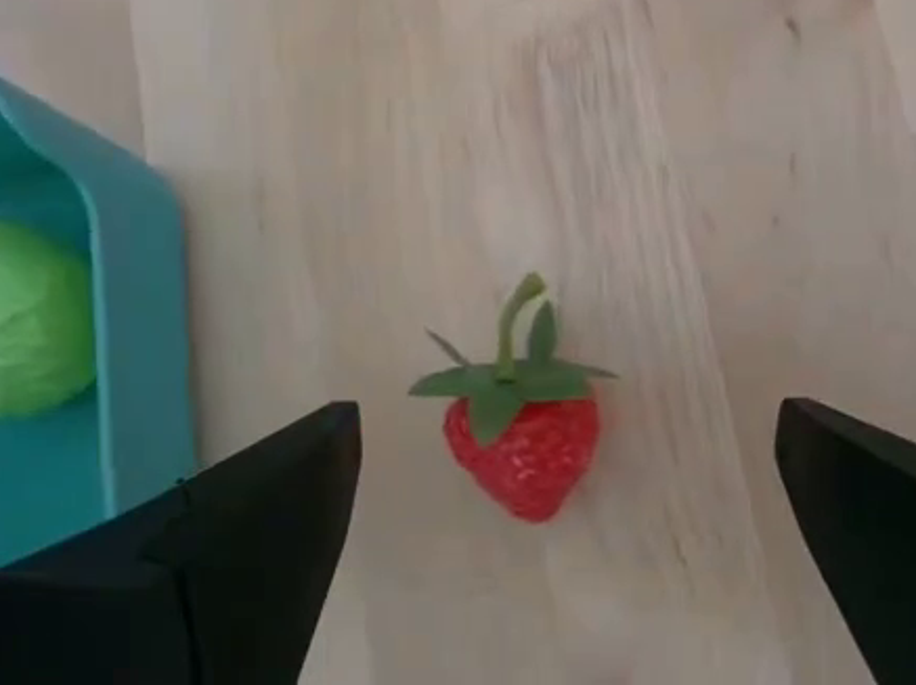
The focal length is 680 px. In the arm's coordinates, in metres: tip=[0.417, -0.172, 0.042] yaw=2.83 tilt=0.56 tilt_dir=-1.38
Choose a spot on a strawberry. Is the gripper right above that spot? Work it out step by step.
Strawberry: pixel (525, 434)
Going straight down, the gripper lands at: (595, 419)
Error right in the image ~ -0.013 m
Error up in the image ~ -0.003 m
Image right, in the arm's axes = (cos(yaw), sin(yaw)) = (cos(2.83), sin(2.83)) = (-0.952, 0.307)
Image up, in the arm's axes = (-sin(yaw), cos(yaw)) = (-0.307, -0.952)
Move = error right * image right + error up * image up = -0.013 * (-0.952, 0.307) + (-0.003) * (-0.307, -0.952) = (0.013, -0.001) m
New position = tip + move = (0.417, -0.172) + (0.013, -0.001) = (0.430, -0.173) m
Distance to move = sqrt(0.013**2 + (-0.001)**2) = 0.013 m
Lined up (within 0.02 m)? 0.013 < 0.02, so yes
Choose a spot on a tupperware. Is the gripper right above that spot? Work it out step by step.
Tupperware: pixel (143, 329)
Going straight down, the gripper lands at: (595, 419)
Error right in the image ~ -0.104 m
Error up in the image ~ 0.019 m
Image right, in the arm's axes = (cos(yaw), sin(yaw)) = (cos(2.83), sin(2.83)) = (-0.952, 0.307)
Image up, in the arm's axes = (-sin(yaw), cos(yaw)) = (-0.307, -0.952)
Move = error right * image right + error up * image up = -0.104 * (-0.952, 0.307) + 0.019 * (-0.307, -0.952) = (0.093, -0.050) m
New position = tip + move = (0.417, -0.172) + (0.093, -0.050) = (0.510, -0.222) m
Distance to move = sqrt(0.093**2 + (-0.050)**2) = 0.106 m
Lined up (within 0.02 m)? 0.106 >= 0.02, so no
